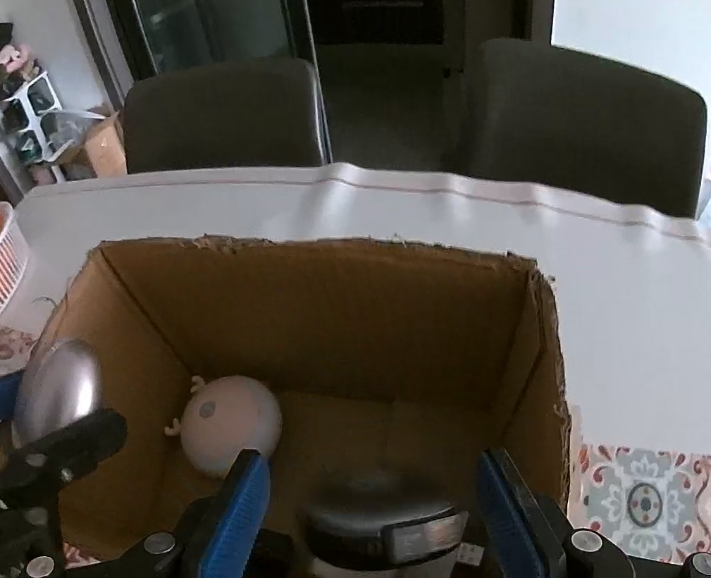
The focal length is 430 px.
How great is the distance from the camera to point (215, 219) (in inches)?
18.69

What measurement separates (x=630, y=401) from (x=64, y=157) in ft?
6.237

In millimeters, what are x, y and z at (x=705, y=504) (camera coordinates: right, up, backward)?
(253, -145, -206)

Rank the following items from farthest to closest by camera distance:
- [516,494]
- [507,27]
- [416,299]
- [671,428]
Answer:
1. [507,27]
2. [671,428]
3. [416,299]
4. [516,494]

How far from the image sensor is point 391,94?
7.463ft

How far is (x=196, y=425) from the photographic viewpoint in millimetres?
253

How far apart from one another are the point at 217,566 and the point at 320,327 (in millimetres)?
168

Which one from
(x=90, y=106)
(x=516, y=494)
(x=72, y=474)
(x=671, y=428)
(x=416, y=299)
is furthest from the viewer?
(x=90, y=106)

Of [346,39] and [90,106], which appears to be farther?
[346,39]

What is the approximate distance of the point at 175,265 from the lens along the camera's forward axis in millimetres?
216

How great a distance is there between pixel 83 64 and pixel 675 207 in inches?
75.40

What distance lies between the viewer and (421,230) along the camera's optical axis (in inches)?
16.48

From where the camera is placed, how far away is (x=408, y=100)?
2.205 m

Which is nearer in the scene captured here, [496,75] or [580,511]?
[580,511]

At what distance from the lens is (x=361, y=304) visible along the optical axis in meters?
0.212

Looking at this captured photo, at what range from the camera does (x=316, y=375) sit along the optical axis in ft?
0.914

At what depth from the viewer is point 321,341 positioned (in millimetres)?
246

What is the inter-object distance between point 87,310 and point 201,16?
1493mm

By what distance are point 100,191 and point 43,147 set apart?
1314mm

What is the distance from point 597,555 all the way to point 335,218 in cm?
40.9

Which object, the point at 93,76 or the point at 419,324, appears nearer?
the point at 419,324

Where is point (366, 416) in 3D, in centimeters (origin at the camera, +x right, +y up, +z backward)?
(0.7, -8.6, -28.4)

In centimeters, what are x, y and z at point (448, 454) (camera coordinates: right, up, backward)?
(5.9, -10.4, -25.6)
